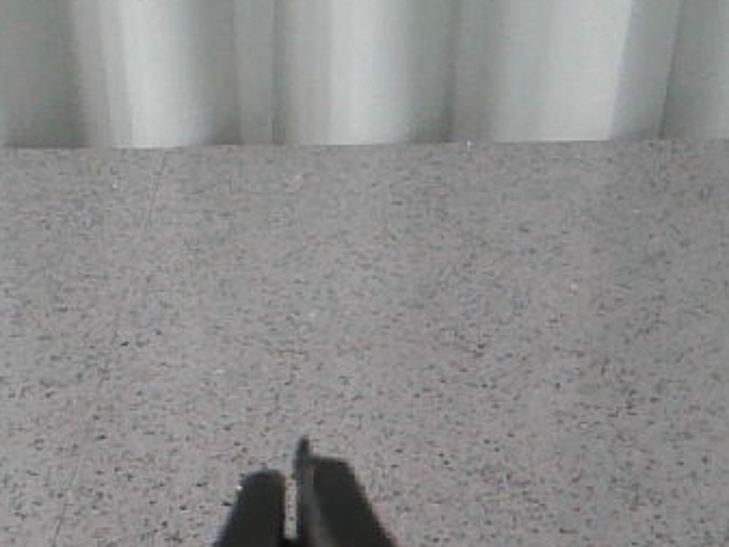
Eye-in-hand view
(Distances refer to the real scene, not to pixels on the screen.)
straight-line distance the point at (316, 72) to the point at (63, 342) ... 26.3 centimeters.
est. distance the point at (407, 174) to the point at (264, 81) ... 11.6 centimeters.
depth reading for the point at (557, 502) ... 39.7 centimeters.
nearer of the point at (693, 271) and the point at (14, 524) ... The point at (14, 524).
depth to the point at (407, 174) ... 62.7 centimeters.
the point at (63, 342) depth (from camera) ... 47.5 centimeters.
